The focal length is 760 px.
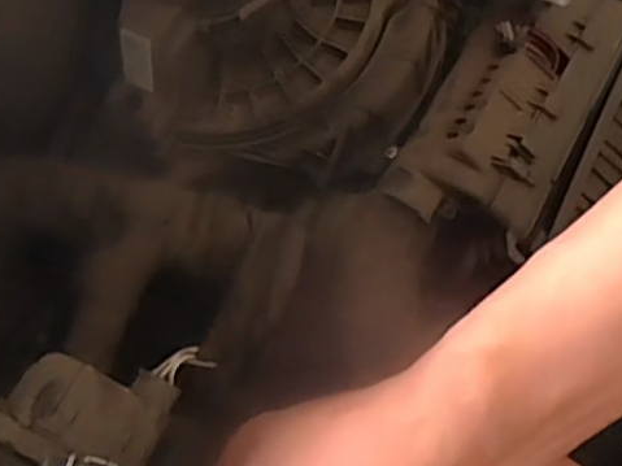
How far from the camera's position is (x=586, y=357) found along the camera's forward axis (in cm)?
22.8

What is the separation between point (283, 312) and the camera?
0.968 ft

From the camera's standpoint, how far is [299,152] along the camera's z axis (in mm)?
392

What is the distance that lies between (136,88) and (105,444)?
191 millimetres

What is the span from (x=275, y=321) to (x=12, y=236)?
15.5 centimetres

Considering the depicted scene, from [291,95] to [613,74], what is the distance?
0.18 m

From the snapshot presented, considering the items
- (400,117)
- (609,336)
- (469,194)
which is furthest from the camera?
(400,117)

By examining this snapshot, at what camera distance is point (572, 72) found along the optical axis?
39.8 centimetres

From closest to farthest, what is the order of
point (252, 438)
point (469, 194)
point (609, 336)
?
point (609, 336), point (252, 438), point (469, 194)

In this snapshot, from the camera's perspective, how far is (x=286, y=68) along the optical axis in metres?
0.40

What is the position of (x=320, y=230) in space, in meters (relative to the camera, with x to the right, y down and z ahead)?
(0.004, -0.001, 0.332)

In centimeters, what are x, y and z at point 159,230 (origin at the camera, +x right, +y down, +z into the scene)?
(-7.2, -0.1, 36.2)

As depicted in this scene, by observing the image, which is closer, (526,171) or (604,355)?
(604,355)

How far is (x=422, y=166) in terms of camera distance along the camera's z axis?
1.218 ft

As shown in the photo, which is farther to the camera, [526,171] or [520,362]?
[526,171]

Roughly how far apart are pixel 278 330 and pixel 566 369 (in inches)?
4.51

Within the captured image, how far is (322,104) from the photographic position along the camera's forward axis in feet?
1.27

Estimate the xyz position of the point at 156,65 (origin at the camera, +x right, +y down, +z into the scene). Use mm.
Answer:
(-76, -82, 377)

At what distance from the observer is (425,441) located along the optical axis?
22.8 centimetres

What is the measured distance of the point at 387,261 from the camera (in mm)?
333

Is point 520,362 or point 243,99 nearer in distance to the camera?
point 520,362

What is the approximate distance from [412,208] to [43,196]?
0.17 meters

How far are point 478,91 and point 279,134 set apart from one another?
0.10m
